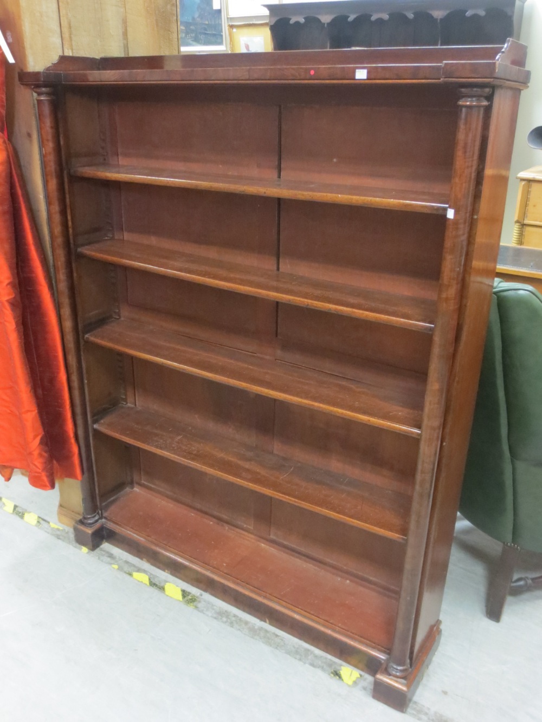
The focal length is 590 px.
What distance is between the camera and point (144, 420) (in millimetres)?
2035

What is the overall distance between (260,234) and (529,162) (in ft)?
9.81

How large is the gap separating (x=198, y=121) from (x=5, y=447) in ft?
4.08

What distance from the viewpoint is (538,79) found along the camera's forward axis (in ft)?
12.3

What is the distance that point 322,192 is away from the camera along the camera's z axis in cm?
130

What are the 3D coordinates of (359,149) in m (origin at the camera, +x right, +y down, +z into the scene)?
(0.21, -0.51, 1.40)

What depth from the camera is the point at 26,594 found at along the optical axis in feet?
6.26

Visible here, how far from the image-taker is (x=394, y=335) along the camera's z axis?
1.52 metres

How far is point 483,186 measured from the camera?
1129 millimetres

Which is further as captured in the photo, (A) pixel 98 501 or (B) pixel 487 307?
(A) pixel 98 501

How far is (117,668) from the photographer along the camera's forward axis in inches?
65.4

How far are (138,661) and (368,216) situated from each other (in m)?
1.39

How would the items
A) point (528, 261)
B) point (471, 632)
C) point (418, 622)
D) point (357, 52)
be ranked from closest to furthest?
point (357, 52) → point (418, 622) → point (471, 632) → point (528, 261)

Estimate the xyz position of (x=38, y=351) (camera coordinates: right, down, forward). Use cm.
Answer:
(-75, -3, 190)

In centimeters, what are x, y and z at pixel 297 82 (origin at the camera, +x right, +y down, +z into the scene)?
(6, -58, 122)

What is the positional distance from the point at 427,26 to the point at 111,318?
55.6 inches

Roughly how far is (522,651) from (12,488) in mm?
1974

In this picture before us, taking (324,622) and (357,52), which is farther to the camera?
(324,622)

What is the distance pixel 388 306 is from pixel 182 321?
0.76m

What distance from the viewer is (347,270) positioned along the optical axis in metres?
1.52

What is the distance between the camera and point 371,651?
1614 mm

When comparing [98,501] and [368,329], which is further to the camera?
[98,501]

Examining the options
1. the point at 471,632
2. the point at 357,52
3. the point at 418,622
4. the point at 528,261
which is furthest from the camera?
the point at 528,261
